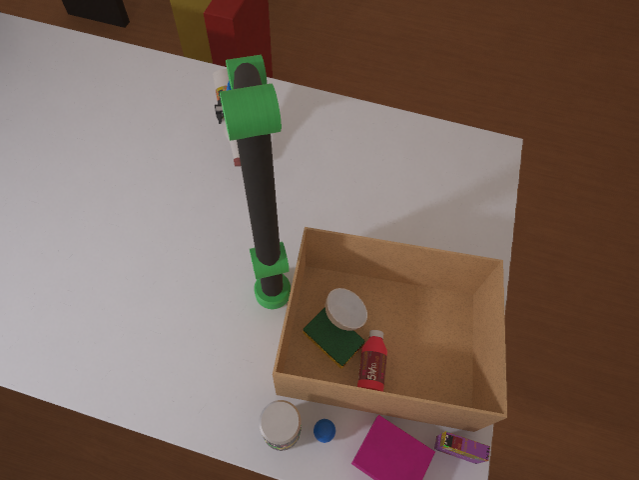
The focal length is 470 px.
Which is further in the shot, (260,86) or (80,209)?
(80,209)

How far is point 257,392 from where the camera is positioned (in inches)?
37.52

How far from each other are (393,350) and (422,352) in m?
0.062

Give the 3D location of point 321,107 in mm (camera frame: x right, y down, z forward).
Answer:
(7, -379, 1349)

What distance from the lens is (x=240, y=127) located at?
1.885 feet

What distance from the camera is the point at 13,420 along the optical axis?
1564 millimetres

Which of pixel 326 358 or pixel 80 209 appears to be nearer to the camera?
pixel 326 358

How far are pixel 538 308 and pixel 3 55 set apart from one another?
2020 millimetres

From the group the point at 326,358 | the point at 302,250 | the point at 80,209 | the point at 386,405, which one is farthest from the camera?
the point at 80,209

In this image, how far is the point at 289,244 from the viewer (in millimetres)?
1124

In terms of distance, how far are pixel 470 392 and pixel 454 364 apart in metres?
0.062

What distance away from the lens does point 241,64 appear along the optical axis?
0.852m

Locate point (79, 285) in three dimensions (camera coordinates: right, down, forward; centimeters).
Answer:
(-53.6, 10.1, 105.1)

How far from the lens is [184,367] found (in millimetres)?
972

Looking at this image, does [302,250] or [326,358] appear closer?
[302,250]

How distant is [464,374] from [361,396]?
0.275 m

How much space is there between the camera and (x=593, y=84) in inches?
97.68

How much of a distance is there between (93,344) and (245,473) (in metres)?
0.784

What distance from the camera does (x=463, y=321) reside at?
3.421 feet

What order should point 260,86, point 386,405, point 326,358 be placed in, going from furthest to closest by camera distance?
point 326,358 → point 386,405 → point 260,86

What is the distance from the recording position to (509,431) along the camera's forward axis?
1.609 meters

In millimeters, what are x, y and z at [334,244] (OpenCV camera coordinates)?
(32, 9, 983)

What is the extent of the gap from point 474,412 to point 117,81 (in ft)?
4.165
